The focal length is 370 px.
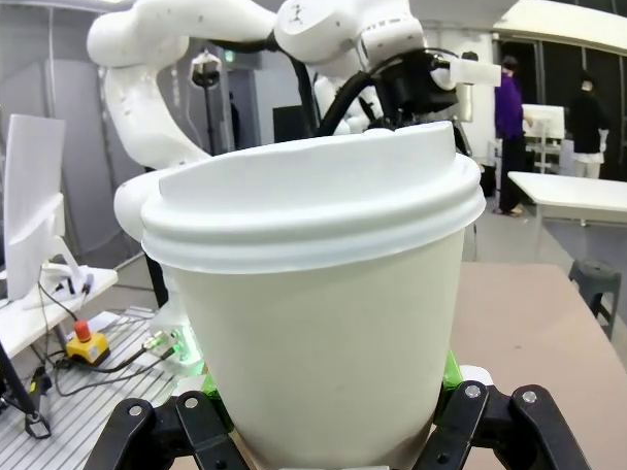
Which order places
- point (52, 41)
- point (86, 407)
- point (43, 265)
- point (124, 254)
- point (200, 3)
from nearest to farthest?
point (200, 3), point (86, 407), point (43, 265), point (52, 41), point (124, 254)

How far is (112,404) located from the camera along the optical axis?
601 mm

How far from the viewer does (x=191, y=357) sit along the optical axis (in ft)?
2.304

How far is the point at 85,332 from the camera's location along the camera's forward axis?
2.315ft

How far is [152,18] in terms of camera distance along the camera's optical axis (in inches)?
20.40

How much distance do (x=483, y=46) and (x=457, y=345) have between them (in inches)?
240.53

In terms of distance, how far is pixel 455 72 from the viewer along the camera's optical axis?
341 mm

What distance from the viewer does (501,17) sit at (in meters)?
4.229

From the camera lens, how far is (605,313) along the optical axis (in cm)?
174.4

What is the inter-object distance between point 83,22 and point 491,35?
5640 mm

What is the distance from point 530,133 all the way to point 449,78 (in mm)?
4391

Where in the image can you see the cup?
(311, 298)

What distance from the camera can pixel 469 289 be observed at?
0.673 meters

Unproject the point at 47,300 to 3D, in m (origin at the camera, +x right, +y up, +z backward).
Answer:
(-0.668, -0.161, -0.769)

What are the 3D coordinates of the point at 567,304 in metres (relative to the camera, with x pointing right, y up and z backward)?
(0.466, -0.125, -0.570)

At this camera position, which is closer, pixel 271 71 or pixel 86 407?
pixel 86 407

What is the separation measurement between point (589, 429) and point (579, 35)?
21.579ft

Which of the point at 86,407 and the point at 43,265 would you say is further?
the point at 43,265
